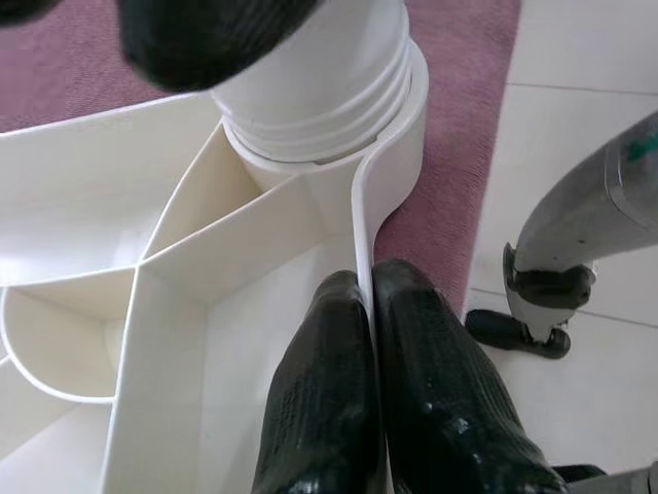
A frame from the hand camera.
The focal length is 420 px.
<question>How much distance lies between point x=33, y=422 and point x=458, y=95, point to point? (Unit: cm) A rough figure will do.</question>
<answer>about 22 centimetres</answer>
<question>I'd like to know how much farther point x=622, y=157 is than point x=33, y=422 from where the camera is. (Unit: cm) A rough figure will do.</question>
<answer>about 17 centimetres</answer>
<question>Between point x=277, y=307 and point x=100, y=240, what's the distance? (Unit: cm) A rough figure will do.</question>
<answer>about 11 centimetres</answer>
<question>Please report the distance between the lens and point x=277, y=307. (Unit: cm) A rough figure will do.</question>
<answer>about 16 centimetres</answer>
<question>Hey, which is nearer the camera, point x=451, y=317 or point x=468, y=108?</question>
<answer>point x=451, y=317</answer>
